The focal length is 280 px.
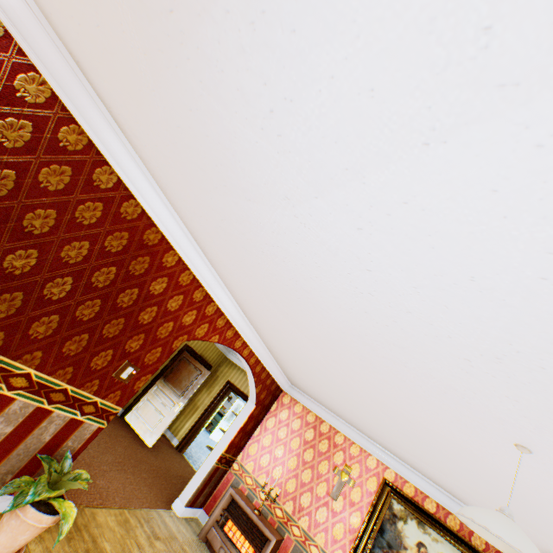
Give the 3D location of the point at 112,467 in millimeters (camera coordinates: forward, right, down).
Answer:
(4906, -2905, 3396)

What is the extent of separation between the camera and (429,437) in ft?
10.6

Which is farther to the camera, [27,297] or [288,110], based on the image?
[27,297]

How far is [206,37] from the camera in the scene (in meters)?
1.19

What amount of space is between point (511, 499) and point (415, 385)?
210 cm

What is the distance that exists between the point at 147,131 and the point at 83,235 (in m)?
1.14

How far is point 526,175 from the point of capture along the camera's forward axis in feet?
2.79

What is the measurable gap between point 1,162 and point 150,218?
116 cm

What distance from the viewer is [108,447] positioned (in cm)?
543

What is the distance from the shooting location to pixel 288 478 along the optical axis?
5.63 m

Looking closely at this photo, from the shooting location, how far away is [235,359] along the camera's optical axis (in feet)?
31.9

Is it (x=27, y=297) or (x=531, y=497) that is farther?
(x=531, y=497)

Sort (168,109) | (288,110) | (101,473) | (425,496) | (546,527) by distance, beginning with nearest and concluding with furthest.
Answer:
(288,110) → (168,109) → (546,527) → (101,473) → (425,496)

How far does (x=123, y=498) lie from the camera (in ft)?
14.3

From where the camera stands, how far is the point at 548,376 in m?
1.39

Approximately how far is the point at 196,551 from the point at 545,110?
662 centimetres

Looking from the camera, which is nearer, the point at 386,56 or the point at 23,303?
the point at 386,56

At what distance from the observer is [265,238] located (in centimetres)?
216

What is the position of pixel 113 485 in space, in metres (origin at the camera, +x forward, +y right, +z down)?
(4.48, -2.64, 3.38)

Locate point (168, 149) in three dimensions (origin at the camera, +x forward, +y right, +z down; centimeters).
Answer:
(210, -82, -96)

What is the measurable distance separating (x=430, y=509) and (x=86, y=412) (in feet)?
18.5

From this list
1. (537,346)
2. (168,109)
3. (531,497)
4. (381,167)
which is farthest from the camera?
(531,497)

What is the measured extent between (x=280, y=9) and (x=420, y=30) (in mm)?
478
